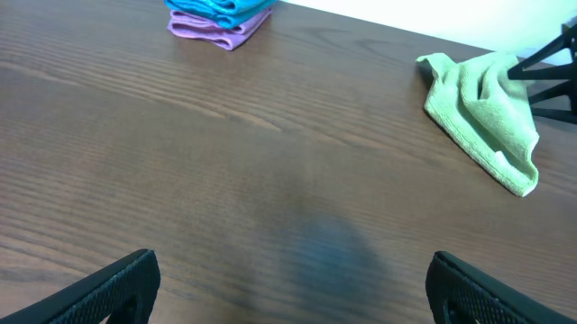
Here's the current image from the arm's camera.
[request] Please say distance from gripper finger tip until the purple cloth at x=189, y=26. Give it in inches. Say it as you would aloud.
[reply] sixteen inches
